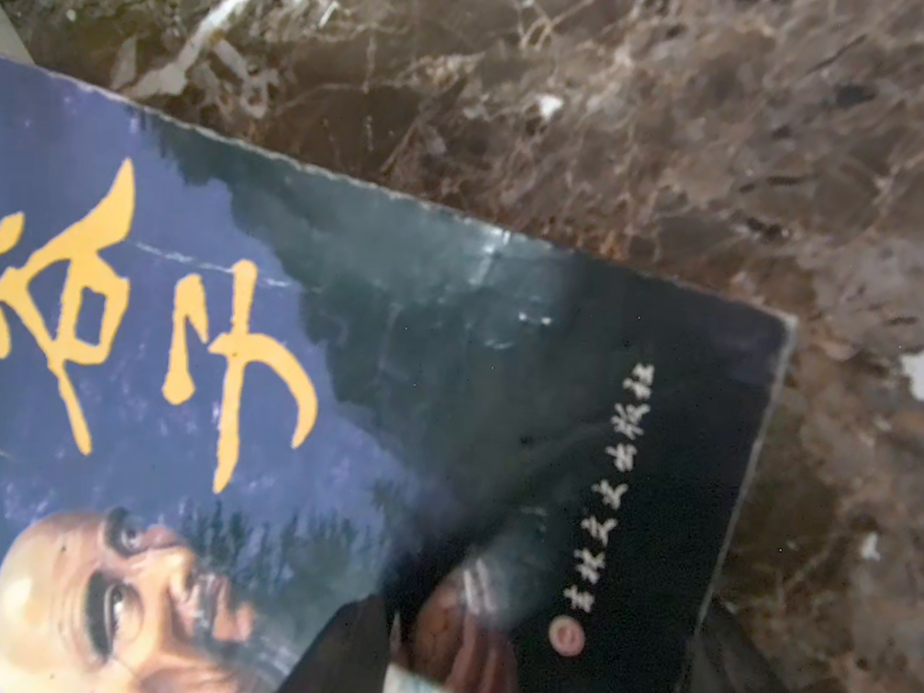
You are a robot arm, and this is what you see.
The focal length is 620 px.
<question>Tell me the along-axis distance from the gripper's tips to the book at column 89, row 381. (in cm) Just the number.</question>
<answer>3.1</answer>
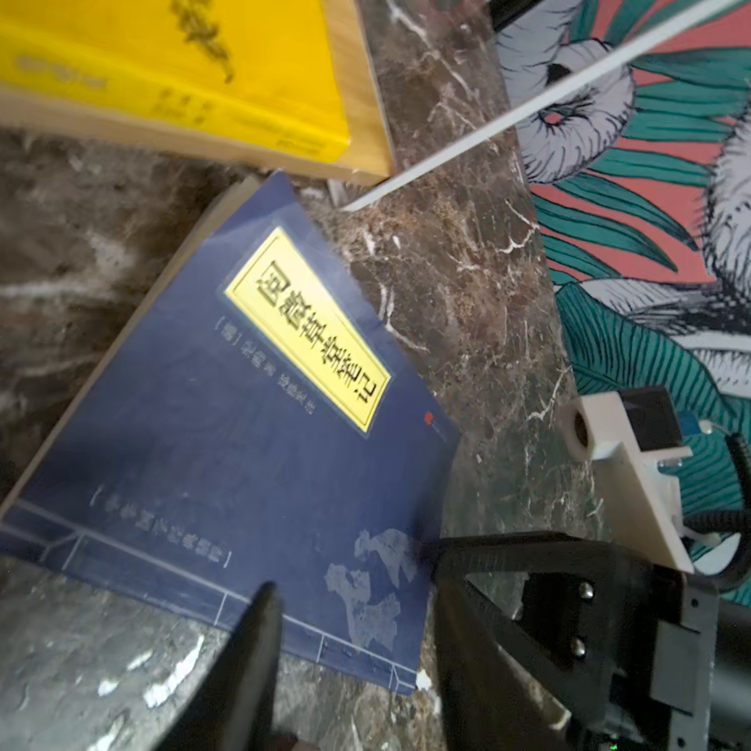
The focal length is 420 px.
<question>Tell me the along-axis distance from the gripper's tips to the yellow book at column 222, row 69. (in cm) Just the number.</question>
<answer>8.1</answer>
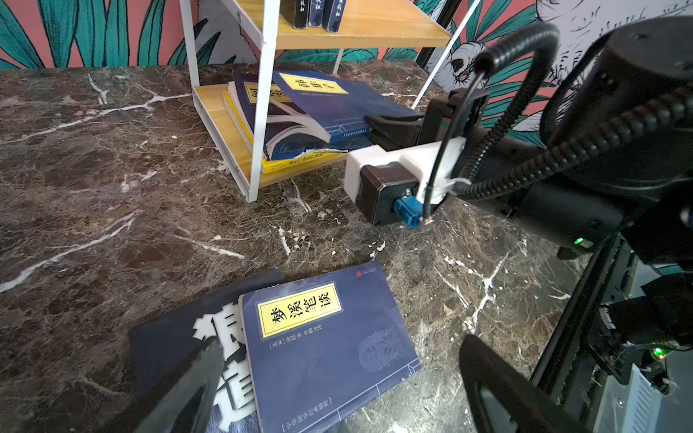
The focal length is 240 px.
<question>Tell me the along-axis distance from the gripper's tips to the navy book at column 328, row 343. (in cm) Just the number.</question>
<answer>11.1</answer>
